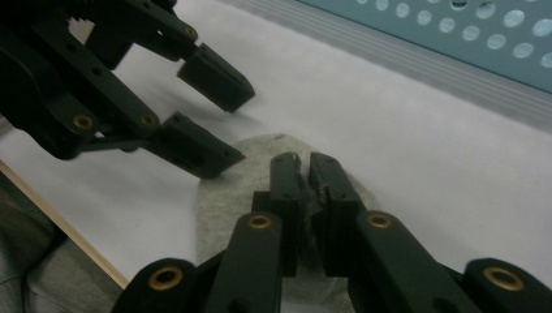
Operator: Find the depth of the grey sock at x=223, y=196. [cm]
Robot: about 12.4 centimeters
Operator: From the grey sock at x=223, y=196, how far is the spot at x=323, y=138? [cm]
Robot: about 7.5 centimeters
Operator: Do you think the spot at x=323, y=138 or the spot at x=305, y=56 is closer to the camera?
Robot: the spot at x=323, y=138
Operator: Estimate how far the spot at x=186, y=52 lies from the spot at x=99, y=91 in the physical scene. [cm]
Robot: about 6.5 centimeters
Operator: Is it the case that the spot at x=99, y=91 lies farther from the camera than the spot at x=86, y=196? (Y/N)
Robot: N
Operator: Is it the spot at x=186, y=52 or the spot at x=231, y=179 that's closer to the camera?
Robot: the spot at x=231, y=179
Operator: Distance, the spot at x=305, y=56 to the spot at x=86, y=196? [cm]
Robot: about 16.8 centimeters
Operator: how far away is the spot at x=504, y=115 from the camera in this shot
[cm]
Robot: about 17.2 centimeters
